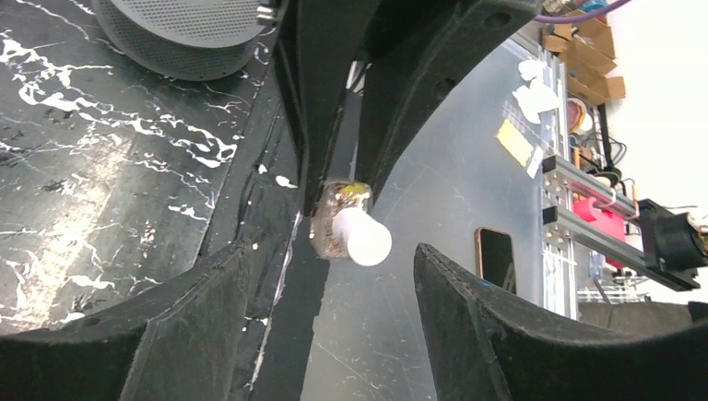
**The spot at pixel <695, 165> vs the spot at pixel <462, 335>, which is nearer the lens?**
the spot at pixel <462, 335>

**Please tell me the depth of the small bottle at <333, 217> as seen from the camera.**
6.6 inches

**Between the small bottle at <333, 217> and the spot at pixel <549, 36>, how far is it?**
109.3 inches

**Let me check the distance from the spot at pixel <362, 196> to the spot at pixel <695, 165>.**
100.5 inches

**The spot at pixel <213, 241> and the spot at pixel <328, 4>: which one is nearer to the camera?**
the spot at pixel <328, 4>

